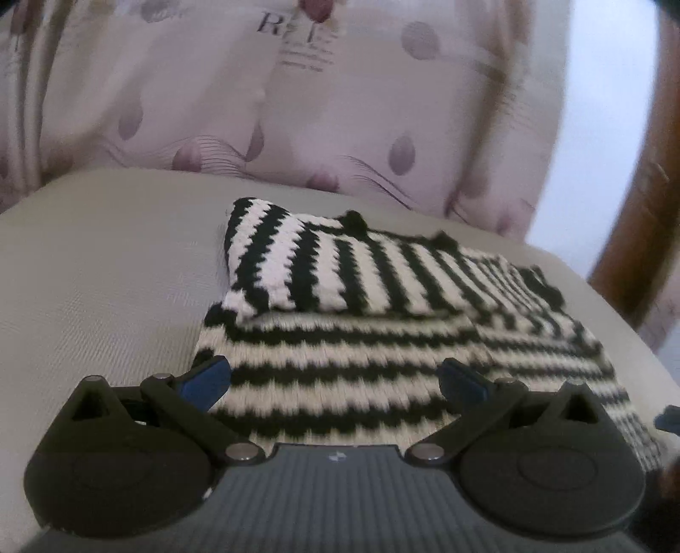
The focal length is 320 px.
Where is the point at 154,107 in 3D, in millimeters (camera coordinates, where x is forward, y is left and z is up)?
(440, 326, 323)

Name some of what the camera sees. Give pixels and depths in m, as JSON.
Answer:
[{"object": "black-and-white striped knitted cardigan", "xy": [361, 340], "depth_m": 0.226}, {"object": "grey table", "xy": [106, 276], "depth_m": 0.221}]

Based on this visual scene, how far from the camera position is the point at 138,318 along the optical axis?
0.19m

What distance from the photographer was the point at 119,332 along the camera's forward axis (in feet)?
0.58

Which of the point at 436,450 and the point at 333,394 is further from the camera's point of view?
the point at 333,394

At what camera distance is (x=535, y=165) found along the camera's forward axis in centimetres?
58.2

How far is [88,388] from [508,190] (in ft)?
2.47

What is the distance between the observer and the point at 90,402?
69 mm

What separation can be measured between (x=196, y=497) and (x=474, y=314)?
303 millimetres

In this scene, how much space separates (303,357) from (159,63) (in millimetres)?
561

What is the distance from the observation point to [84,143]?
0.42 metres

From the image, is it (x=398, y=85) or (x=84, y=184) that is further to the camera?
(x=398, y=85)

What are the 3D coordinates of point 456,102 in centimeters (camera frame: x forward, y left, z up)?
(50.4, -23.6, 35.4)

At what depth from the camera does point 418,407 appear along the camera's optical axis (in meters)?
0.18

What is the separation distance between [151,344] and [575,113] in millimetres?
932

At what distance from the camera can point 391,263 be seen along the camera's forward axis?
33.7 cm

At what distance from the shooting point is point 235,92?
45.2cm

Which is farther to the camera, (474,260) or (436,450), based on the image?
(474,260)
